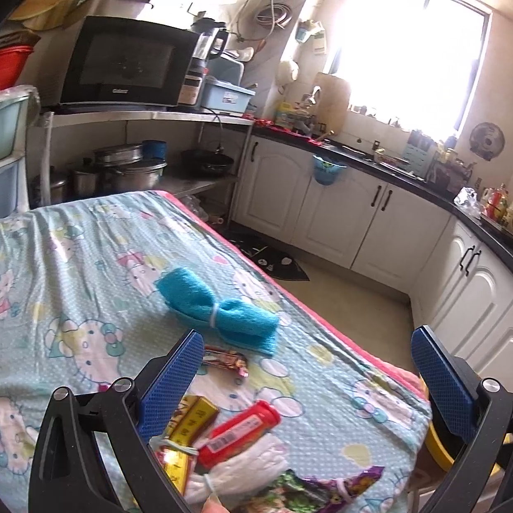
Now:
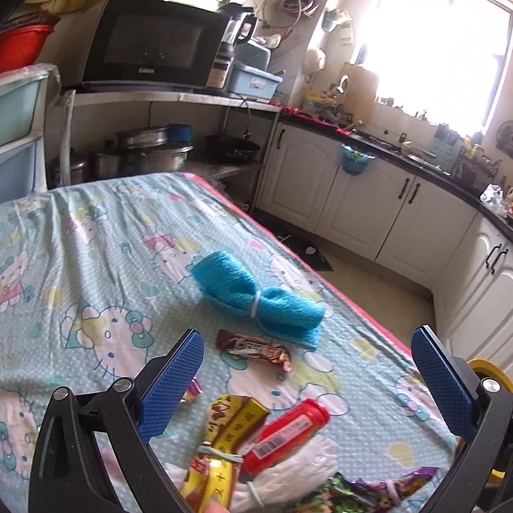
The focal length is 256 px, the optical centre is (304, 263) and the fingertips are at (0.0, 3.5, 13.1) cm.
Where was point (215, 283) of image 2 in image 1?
[176, 297]
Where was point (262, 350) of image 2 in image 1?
[221, 357]
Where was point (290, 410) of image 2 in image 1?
[244, 411]
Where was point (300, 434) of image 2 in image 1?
[251, 432]
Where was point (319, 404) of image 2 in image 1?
[270, 406]
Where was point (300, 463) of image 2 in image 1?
[249, 458]
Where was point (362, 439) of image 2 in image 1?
[316, 439]
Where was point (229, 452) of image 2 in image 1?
[185, 445]
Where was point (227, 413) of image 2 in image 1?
[184, 411]
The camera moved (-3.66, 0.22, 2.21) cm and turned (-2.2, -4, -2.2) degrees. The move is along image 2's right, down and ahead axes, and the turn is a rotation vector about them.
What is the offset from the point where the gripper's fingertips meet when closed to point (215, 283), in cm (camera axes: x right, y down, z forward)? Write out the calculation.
In image 1: (176, 297)
Lens distortion: too large to triangulate
Depth ≈ 26.7 cm
Right of the camera ≈ -9.7 cm
Down from the camera ≈ 2.2 cm
From the fingertips = (right, down, depth) - fingertips = (-9.7, 2.2, 26.7) - (0.0, 3.5, 13.1) = (-9.7, -1.3, 13.6) cm
If I closed now, would that point be between the fingertips? no
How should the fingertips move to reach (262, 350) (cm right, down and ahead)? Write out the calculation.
In image 1: (221, 357)
Lens distortion: too large to triangulate
Depth ≈ 25.6 cm
Right of the camera ≈ -4.4 cm
Down from the camera ≈ 9.2 cm
From the fingertips = (right, down, depth) - fingertips = (-4.4, 9.2, 25.6) - (0.0, 3.5, 13.1) = (-4.4, 5.7, 12.5) cm
If I closed now, would that point be between the fingertips? no
